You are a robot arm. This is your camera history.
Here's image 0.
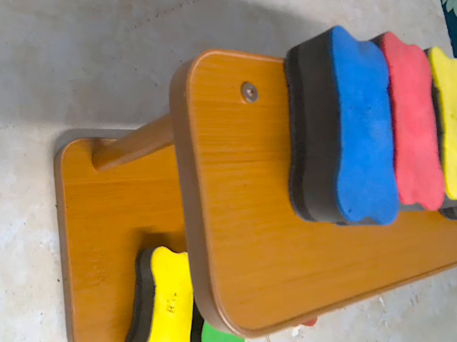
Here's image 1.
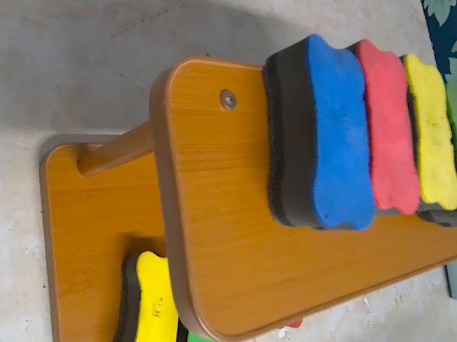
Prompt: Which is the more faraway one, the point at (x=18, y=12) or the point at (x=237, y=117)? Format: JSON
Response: {"value": "point at (x=18, y=12)"}

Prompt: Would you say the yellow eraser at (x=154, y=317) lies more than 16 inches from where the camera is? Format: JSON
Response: {"value": false}

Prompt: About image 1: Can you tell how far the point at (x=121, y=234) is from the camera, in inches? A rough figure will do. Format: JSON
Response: {"value_in": 10}

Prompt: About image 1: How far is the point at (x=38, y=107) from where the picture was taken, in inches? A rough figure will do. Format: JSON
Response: {"value_in": 10}

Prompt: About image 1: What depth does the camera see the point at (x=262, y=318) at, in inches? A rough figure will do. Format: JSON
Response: {"value_in": 6}

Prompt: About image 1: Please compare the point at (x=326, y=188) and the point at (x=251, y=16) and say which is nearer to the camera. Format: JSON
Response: {"value": "point at (x=326, y=188)"}

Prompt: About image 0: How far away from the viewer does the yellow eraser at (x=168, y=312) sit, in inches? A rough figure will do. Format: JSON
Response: {"value_in": 10}

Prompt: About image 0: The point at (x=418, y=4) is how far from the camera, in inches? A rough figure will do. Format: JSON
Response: {"value_in": 27}

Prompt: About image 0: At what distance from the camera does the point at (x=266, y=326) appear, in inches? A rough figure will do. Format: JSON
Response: {"value_in": 6}

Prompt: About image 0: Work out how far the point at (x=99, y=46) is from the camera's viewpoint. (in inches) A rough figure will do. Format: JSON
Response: {"value_in": 11}

